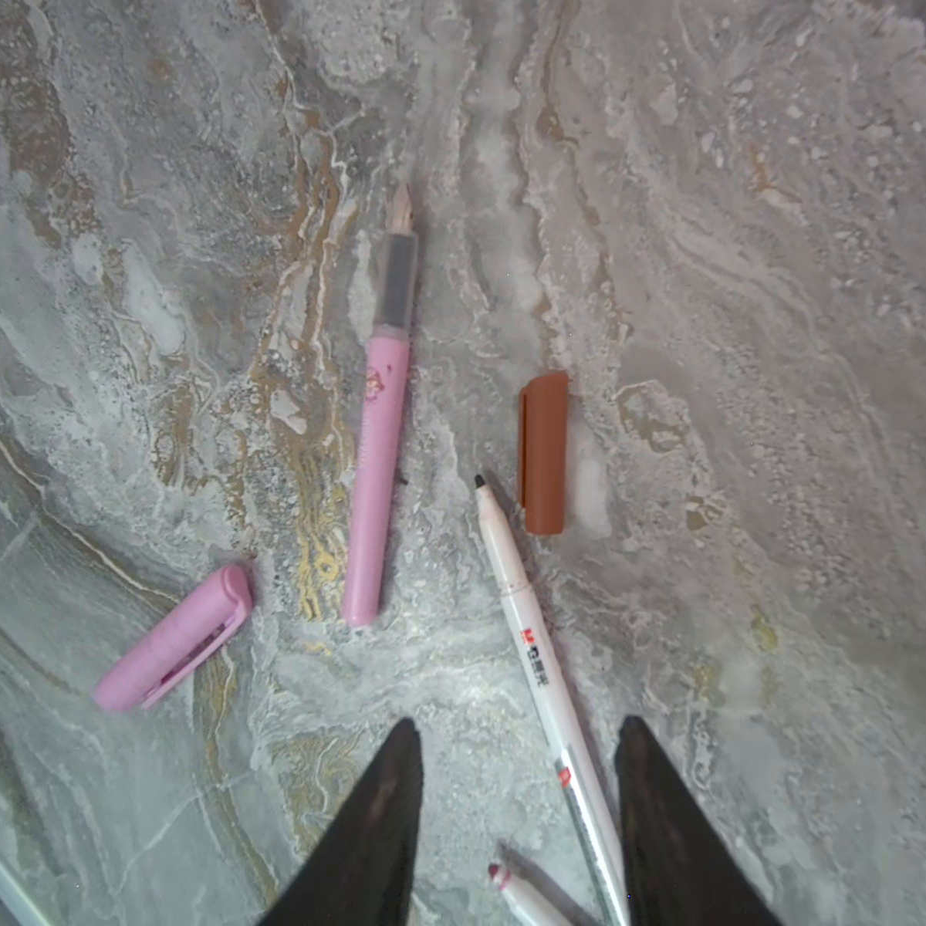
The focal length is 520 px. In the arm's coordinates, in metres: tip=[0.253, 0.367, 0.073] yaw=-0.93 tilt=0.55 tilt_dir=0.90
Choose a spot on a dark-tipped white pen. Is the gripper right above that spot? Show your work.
Dark-tipped white pen: at (532, 642)
Going straight down, the gripper lands at: (541, 663)
Offset right in the image ≈ -0.003 m
Offset up in the image ≈ 0.005 m
Image right, in the arm's axes = (cos(yaw), sin(yaw)) = (cos(-0.93), sin(-0.93)) = (0.598, -0.802)
Image up, in the arm's axes = (-sin(yaw), cos(yaw)) = (0.802, 0.598)
Move = offset right · image right + offset up · image up = -0.003 · (0.598, -0.802) + 0.005 · (0.802, 0.598) = (0.002, 0.005) m
Goal = tip + move = (0.253, 0.367) + (0.002, 0.005) = (0.255, 0.372) m
Length of the move = √(0.002² + 0.005²) = 0.005 m
Lined up (within 0.02 m)? 0.005 < 0.02, so yes
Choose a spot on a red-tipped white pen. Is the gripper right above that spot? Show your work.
Red-tipped white pen: at (521, 889)
Going straight down, the gripper lands at: (541, 663)
Offset right in the image ≈ -0.007 m
Offset up in the image ≈ -0.063 m
Image right, in the arm's axes = (cos(yaw), sin(yaw)) = (cos(-0.93), sin(-0.93)) = (0.598, -0.802)
Image up, in the arm's axes = (-sin(yaw), cos(yaw)) = (0.802, 0.598)
Move = offset right · image right + offset up · image up = -0.007 · (0.598, -0.802) + (-0.063) · (0.802, 0.598) = (-0.055, -0.032) m
Goal = tip + move = (0.253, 0.367) + (-0.055, -0.032) = (0.198, 0.335) m
Length of the move = √((-0.055)² + (-0.032)²) = 0.064 m
Lined up (within 0.02 m)? 0.064 ≥ 0.02, so no
